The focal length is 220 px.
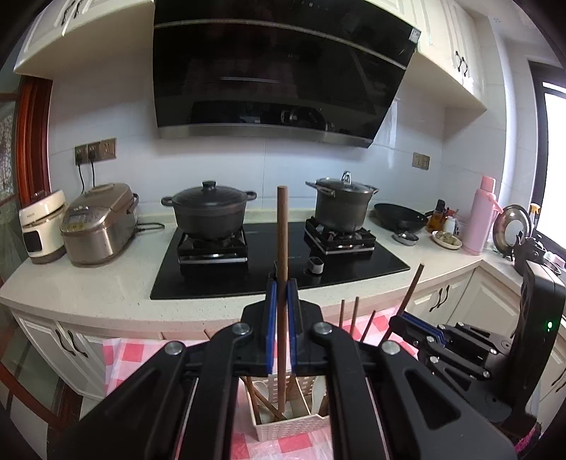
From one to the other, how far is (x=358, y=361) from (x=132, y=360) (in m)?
0.553

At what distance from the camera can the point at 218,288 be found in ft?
1.702

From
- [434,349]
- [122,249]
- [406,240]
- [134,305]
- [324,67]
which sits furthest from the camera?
[406,240]

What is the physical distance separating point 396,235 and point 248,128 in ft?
2.472

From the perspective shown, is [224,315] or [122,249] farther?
[122,249]

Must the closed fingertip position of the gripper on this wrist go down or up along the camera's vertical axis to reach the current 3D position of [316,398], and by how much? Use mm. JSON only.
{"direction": "down", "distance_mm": 283}

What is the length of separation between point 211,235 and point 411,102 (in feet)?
4.233

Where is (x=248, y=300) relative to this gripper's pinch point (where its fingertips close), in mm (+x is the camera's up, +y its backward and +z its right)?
(-124, -365, -80)

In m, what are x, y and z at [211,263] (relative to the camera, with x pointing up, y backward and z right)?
(-0.089, -0.615, -0.208)

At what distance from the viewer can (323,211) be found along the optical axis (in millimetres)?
740

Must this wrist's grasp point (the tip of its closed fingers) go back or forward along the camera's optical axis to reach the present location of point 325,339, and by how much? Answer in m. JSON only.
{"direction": "back", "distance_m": 0.058}

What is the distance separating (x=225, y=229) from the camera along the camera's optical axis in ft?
2.021

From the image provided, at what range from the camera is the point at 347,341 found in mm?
70

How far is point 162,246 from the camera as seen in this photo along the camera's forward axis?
68.9cm

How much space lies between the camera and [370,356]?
0.068 meters

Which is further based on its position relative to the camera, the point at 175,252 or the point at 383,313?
the point at 175,252

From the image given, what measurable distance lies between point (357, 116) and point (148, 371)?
0.947 meters

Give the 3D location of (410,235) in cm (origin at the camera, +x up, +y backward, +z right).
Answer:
(-1.1, -88.3, 58.9)

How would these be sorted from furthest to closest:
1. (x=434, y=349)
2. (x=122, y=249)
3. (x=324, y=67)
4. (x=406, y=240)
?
(x=406, y=240)
(x=122, y=249)
(x=324, y=67)
(x=434, y=349)

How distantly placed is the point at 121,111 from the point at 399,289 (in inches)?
49.01

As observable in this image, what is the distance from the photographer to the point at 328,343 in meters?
0.071

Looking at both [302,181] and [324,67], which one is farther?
[302,181]

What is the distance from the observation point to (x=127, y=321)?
0.374 meters

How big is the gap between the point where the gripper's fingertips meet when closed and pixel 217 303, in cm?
39.6

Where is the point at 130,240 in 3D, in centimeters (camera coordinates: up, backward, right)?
(-3.0, -70.5, -59.3)

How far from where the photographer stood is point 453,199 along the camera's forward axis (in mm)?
1115

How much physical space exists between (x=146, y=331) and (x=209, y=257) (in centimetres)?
28.6
